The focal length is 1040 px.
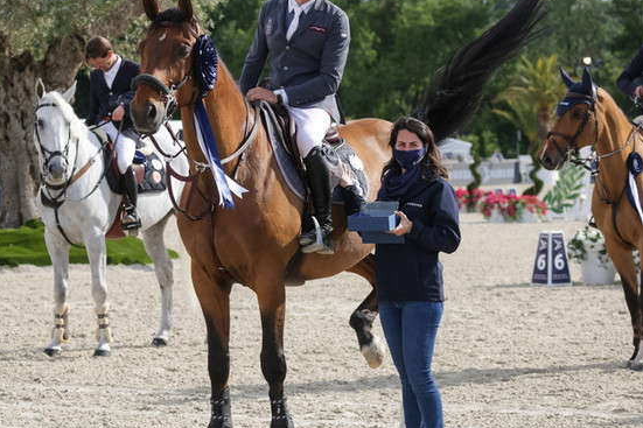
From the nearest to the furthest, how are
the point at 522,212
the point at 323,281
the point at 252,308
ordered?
the point at 252,308 → the point at 323,281 → the point at 522,212

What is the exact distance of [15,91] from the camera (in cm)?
2018

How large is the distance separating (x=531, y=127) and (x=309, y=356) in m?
52.9

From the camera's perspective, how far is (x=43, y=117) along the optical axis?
33.0 ft

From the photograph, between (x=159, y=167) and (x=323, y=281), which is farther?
(x=323, y=281)

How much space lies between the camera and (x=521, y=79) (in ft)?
198

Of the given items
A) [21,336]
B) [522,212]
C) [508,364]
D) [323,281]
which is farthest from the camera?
[522,212]

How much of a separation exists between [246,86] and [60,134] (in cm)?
391

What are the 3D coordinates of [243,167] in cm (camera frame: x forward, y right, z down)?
(601, -45, -27)

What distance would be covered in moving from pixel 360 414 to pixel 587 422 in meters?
1.57

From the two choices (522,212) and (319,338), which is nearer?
(319,338)

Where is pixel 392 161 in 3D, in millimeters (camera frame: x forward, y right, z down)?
(6002, 412, -304)

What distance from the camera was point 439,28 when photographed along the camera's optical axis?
6761 centimetres

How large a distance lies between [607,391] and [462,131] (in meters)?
2.34

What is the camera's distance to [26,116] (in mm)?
20354

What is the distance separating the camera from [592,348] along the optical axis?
407 inches

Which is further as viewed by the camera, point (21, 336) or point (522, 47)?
point (21, 336)

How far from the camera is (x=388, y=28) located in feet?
244

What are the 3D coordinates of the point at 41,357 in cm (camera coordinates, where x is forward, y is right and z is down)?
(1020, -276, 142)

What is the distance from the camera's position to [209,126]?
5.82 metres

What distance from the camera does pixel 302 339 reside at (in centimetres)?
1089

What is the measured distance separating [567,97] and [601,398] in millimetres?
3201

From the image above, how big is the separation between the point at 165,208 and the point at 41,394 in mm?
3690
